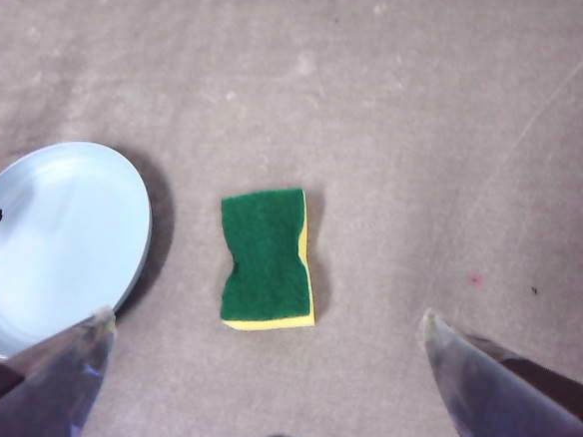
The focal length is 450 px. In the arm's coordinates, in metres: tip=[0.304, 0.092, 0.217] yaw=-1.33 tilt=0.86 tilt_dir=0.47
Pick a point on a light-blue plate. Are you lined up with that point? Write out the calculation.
Light-blue plate: at (62, 257)
Going straight down, the gripper lands at: (342, 401)
Gap right in the picture ≈ -0.246 m
Gap up in the picture ≈ 0.126 m
Picture right, in the arm's axes = (cos(yaw), sin(yaw)) = (cos(-1.33), sin(-1.33)) = (0.238, -0.971)
Picture up, in the arm's axes = (-sin(yaw), cos(yaw)) = (0.971, 0.238)
Move = gap right · picture right + gap up · picture up = -0.246 · (0.238, -0.971) + 0.126 · (0.971, 0.238) = (0.064, 0.269) m
Target = tip + move = (0.304, 0.092) + (0.064, 0.269) = (0.368, 0.361) m
Distance to move = √(0.064² + 0.269²) = 0.277 m
Lined up (within 0.02 m)? 0.277 ≥ 0.02, so no
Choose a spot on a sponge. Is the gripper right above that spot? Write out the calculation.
Sponge: at (269, 289)
Going straight down, the gripper lands at: (342, 401)
Gap right in the picture ≈ -0.044 m
Gap up in the picture ≈ 0.072 m
Picture right, in the arm's axes = (cos(yaw), sin(yaw)) = (cos(-1.33), sin(-1.33)) = (0.238, -0.971)
Picture up, in the arm's axes = (-sin(yaw), cos(yaw)) = (0.971, 0.238)
Move = gap right · picture right + gap up · picture up = -0.044 · (0.238, -0.971) + 0.072 · (0.971, 0.238) = (0.059, 0.060) m
Target = tip + move = (0.304, 0.092) + (0.059, 0.060) = (0.363, 0.152) m
Distance to move = √(0.059² + 0.060²) = 0.084 m
Lined up (within 0.02 m)? 0.084 ≥ 0.02, so no
